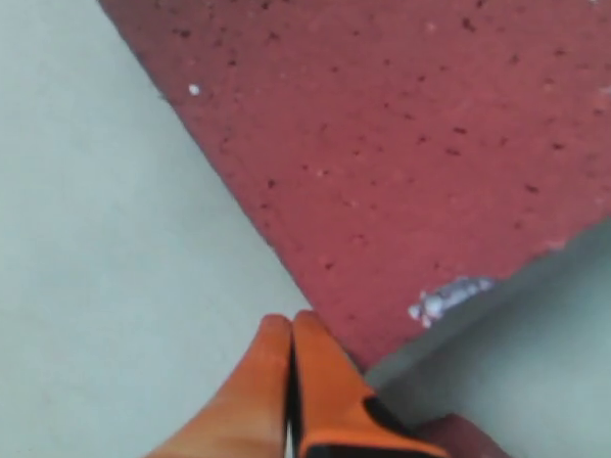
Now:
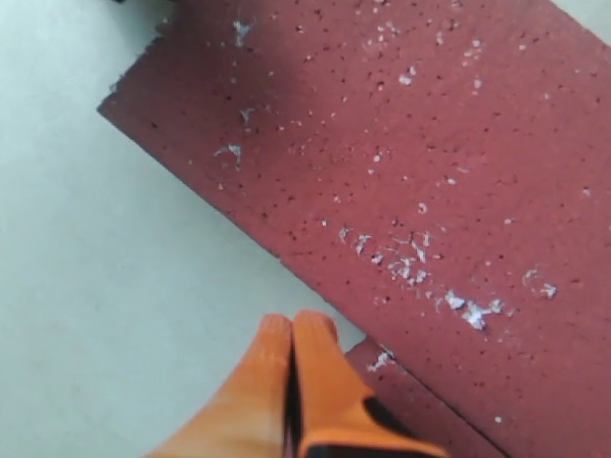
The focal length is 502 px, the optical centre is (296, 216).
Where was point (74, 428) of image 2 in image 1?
[39, 450]
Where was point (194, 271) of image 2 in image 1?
[218, 278]
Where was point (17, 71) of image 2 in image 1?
out of view
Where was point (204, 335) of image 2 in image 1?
[220, 367]
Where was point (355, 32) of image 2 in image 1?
out of view
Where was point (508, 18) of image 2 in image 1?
out of view
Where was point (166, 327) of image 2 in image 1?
[170, 346]
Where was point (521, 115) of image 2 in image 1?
out of view
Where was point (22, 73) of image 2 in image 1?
out of view
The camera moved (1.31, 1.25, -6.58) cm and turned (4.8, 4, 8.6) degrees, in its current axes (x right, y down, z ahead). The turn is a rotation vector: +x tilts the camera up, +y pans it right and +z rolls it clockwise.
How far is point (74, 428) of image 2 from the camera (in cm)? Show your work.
Match in image 1: (39, 450)
Lens distortion: small
With the camera's turn undone = (39, 450) rotated by (-4.8, -4, -8.6) degrees = (24, 556)
Parallax in y = 556 - 428 = 128 px
Pixels from centre = 556 - 216 = 340 px
Depth = (focal length · move down - pixels from centre · move ahead) / parallax = (502 · 1.25 - 340 · (-6.58)) / 128 = (627.5 - (-2237.2)) / 128 = 2864.7 / 128 = 22.4 cm
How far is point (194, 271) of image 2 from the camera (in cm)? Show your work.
Match in image 1: (218, 278)
Lens distortion: small
With the camera's turn undone = (218, 278) rotated by (-4.8, -4, -8.6) degrees = (194, 336)
Parallax in y = 336 - 271 = 65 px
Pixels from centre = 336 - 216 = 120 px
Depth = (focal length · move down - pixels from centre · move ahead) / parallax = (502 · 1.25 - 120 · (-6.58)) / 65 = (627.5 - (-789.6)) / 65 = 1417.1 / 65 = 21.8 cm
